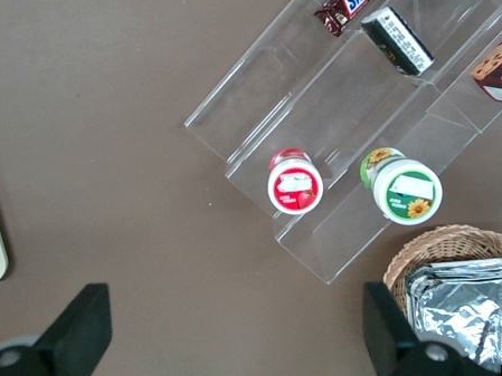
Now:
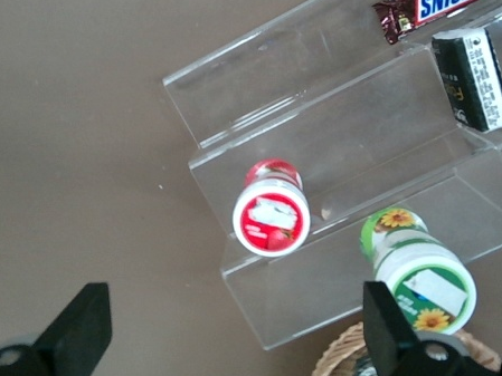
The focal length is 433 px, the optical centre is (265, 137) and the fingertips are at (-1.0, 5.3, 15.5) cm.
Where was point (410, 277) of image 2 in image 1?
[392, 184]
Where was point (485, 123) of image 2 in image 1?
[416, 68]
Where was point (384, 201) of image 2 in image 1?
[369, 147]
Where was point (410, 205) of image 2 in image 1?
[388, 144]
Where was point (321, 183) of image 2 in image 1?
[325, 154]
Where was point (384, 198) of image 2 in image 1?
[368, 145]
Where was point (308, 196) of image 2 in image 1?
[316, 164]
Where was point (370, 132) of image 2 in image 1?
[345, 104]
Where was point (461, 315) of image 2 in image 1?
[435, 197]
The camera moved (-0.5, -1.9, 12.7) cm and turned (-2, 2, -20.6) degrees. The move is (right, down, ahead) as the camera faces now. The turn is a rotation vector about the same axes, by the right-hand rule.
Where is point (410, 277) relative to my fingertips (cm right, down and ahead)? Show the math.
Same point in image 1: (392, 184)
Lens distortion: small
Corrected for the turn = (392, 184) rotated by (2, -2, 20.6) degrees = (354, 207)
Disparity in y = 207 − 277 = -70 px
Pixels from centre = 207 − 137 = 70 px
Depth = (focal length × move down − pixels from centre × move ahead) ÷ disparity = (433 × (-1.9) − 70 × 12.7) ÷ (-70) = (-822.7 − 889) ÷ (-70) = -1711.7 ÷ (-70) = 24.5 cm
Right of the camera = (x − centre x) × depth ÷ focal length = (410 − 265) × 24.5 ÷ 433 = 8.2 cm
Down from the camera = (y − centre y) × depth ÷ focal length = (277 − 137) × 24.5 ÷ 433 = 7.9 cm
Offset = (right, down, depth) − fingertips = (8.2, 7.9, 24.5) − (-1.0, 5.3, 15.5) = (9.2, 2.6, 9.0) cm
Would the fingertips close on that exact spot? no
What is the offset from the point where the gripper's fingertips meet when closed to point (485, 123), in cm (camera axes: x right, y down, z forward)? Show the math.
Same point in image 1: (416, 68)
Lens distortion: small
Corrected for the turn = (416, 68) rotated by (2, -2, 20.6) degrees = (417, 108)
Disparity in x = 417 − 485 = -68 px
Pixels from centre = 417 − 265 = 152 px
Depth = (focal length × move right − pixels from centre × move ahead) ÷ disparity = (433 × (-0.5) − 152 × 12.7) ÷ (-68) = (-216.5 − 1930.4) ÷ (-68) = -2146.9 ÷ (-68) = 31.6 cm
Right of the camera ≈ 16.2 cm
Down from the camera ≈ -1.1 cm
Offset = (right, down, depth) − fingertips = (16.2, -1.1, 31.6) − (-1.0, 5.3, 15.5) = (17.2, -6.4, 16.1) cm
Would the fingertips close on that exact spot? no
